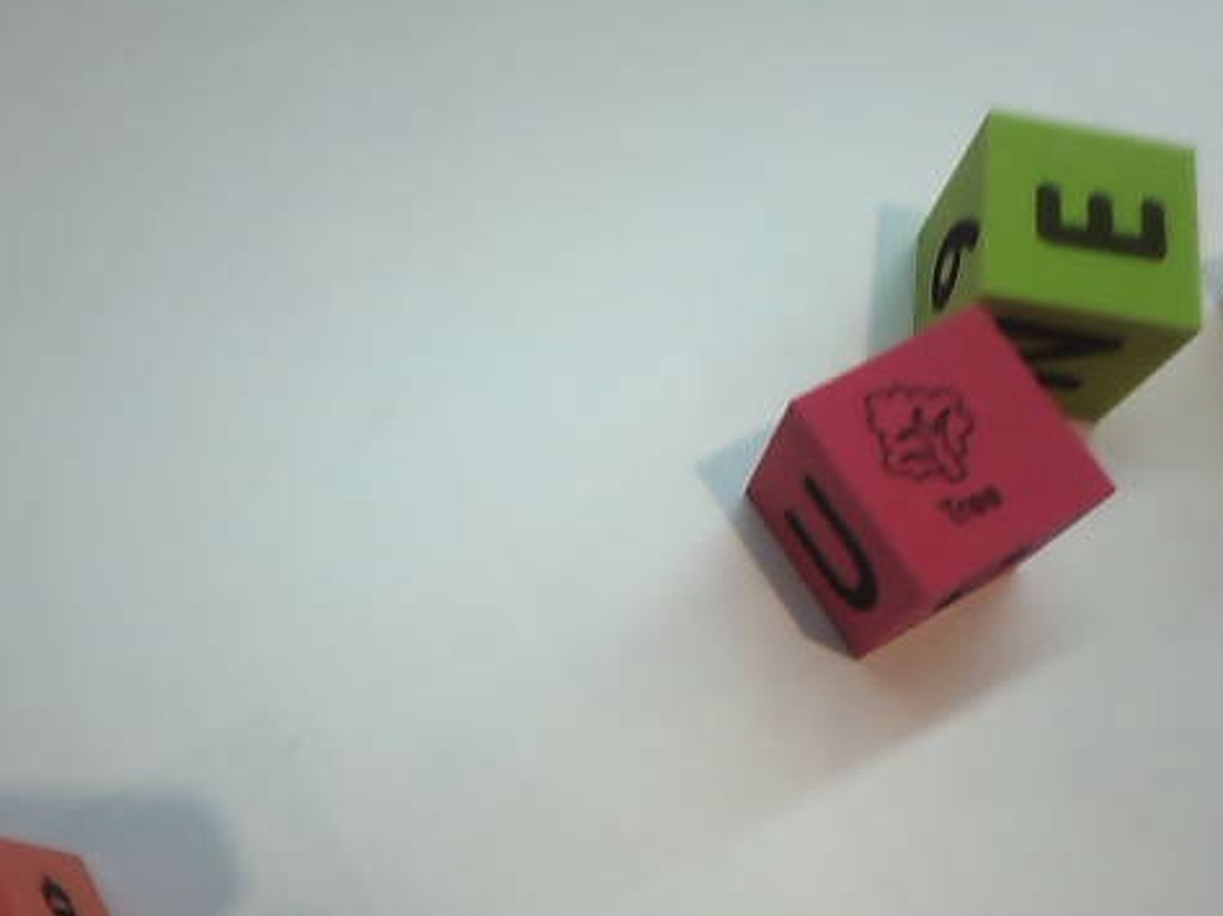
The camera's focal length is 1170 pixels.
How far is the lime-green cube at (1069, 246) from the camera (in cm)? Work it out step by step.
Actual size ≈ 6.7 cm
Endpoints: (953, 178), (1200, 323)
Apparent size = √((1200 − 953)² + (323 − 178)²) = 286 px
Distance from the camera = focal length × actual size / apparent size = 1170 × 6.7 / 286 = 27.4 cm
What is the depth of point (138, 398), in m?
0.279
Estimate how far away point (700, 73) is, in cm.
33.1
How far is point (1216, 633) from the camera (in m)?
0.293
